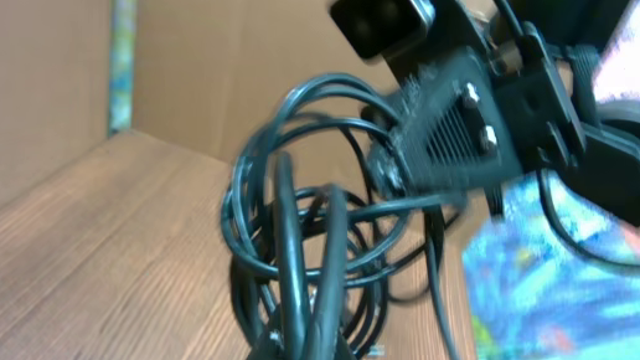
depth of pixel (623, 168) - 0.224 meters.
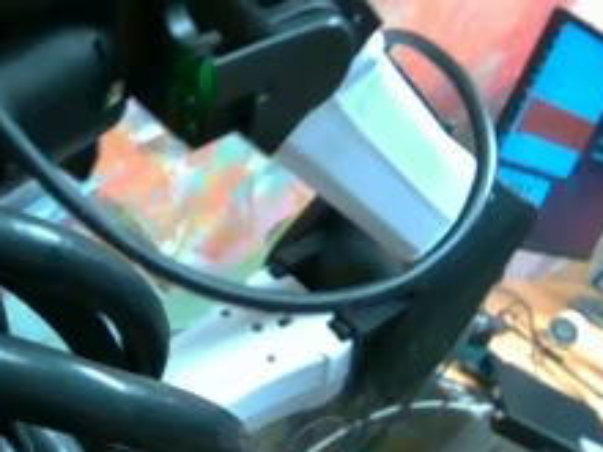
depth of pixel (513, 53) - 1.587 meters.
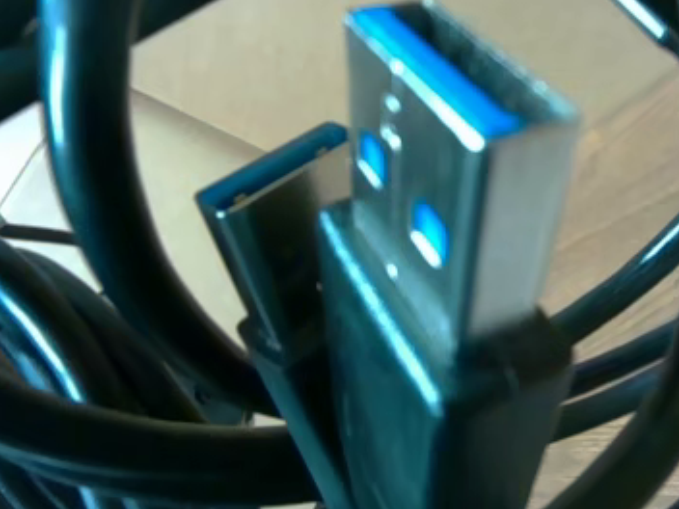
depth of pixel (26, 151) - 1.010 meters.
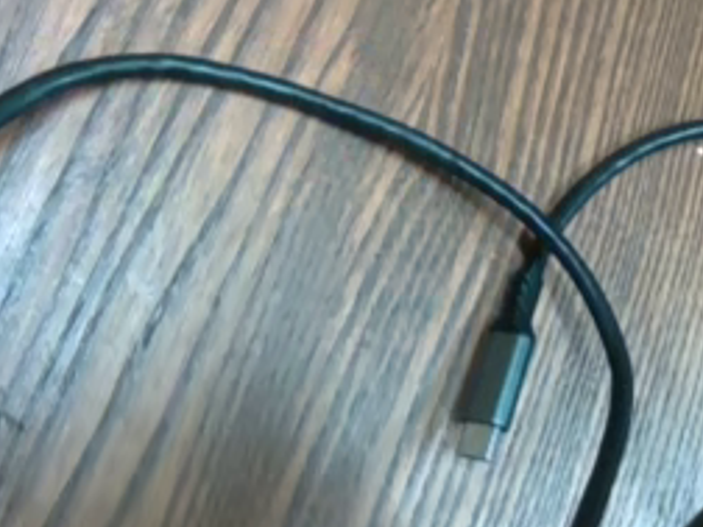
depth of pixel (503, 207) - 0.204 meters.
